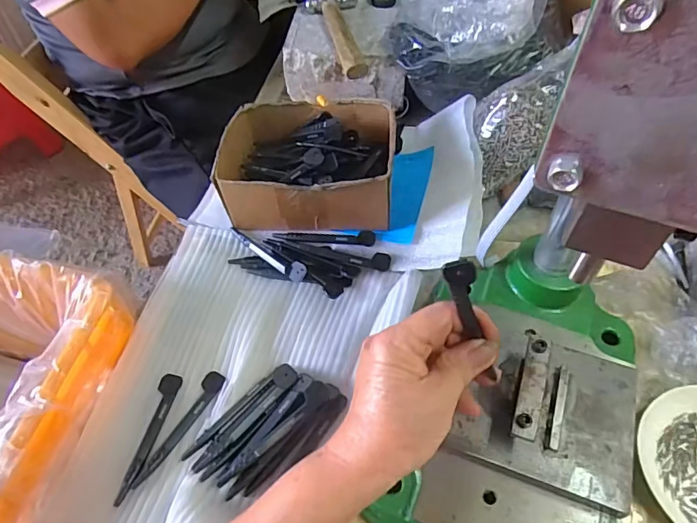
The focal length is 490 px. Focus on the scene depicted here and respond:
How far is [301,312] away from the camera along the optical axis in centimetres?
42.8

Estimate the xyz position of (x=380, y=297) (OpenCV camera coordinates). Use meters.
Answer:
(0.028, 0.032, 0.434)

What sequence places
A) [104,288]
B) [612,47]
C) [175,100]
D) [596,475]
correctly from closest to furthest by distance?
[612,47] < [596,475] < [104,288] < [175,100]

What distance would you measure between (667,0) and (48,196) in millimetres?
1358

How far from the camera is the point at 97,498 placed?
340 millimetres

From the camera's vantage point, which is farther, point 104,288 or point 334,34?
point 334,34

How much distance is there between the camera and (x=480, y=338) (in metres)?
0.28

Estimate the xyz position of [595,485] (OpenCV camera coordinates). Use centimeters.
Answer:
(15.1, 13.6, 29.9)

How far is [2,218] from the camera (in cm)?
116.3

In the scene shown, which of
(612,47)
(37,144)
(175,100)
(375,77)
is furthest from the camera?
(37,144)

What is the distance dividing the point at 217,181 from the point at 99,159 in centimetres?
48.8

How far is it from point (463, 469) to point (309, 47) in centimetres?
44.7

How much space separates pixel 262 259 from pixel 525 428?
27.0 cm

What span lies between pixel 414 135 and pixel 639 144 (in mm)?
406

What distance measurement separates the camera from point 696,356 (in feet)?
1.20

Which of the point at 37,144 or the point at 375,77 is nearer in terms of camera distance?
the point at 375,77

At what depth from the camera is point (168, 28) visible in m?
0.59

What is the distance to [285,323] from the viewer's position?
42.1 centimetres

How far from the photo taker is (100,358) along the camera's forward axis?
1.332 ft

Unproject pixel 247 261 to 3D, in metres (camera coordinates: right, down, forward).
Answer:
(-0.095, 0.000, 0.463)

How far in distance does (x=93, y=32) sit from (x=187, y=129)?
18.4 cm

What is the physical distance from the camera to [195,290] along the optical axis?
1.466 feet

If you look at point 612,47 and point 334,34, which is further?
point 334,34
